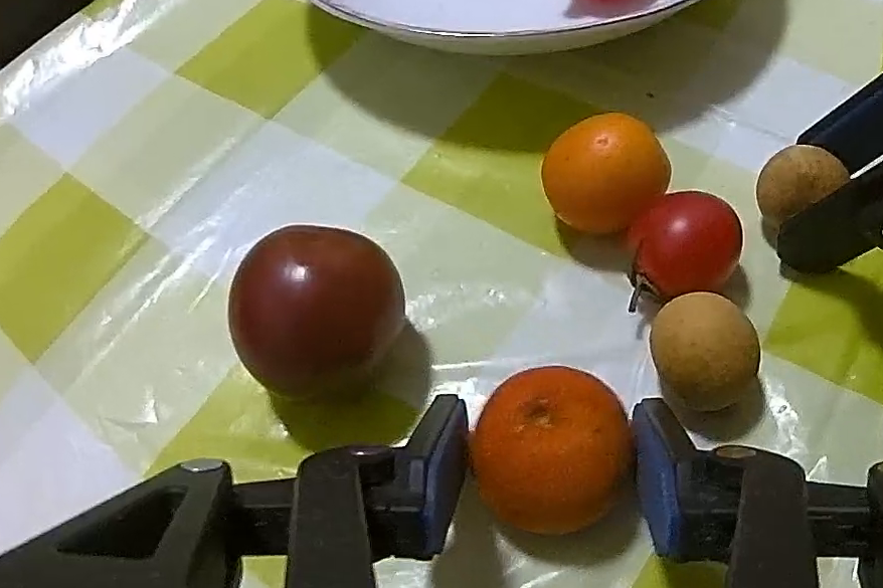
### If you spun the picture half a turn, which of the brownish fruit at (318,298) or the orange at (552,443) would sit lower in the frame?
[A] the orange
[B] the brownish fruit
B

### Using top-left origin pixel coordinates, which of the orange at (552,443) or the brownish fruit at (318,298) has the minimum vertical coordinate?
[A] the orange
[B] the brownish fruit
B

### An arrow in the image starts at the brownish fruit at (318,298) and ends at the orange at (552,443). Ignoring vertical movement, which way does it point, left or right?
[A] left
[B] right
B

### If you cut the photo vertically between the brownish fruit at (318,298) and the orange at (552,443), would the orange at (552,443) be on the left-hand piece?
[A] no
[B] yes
A

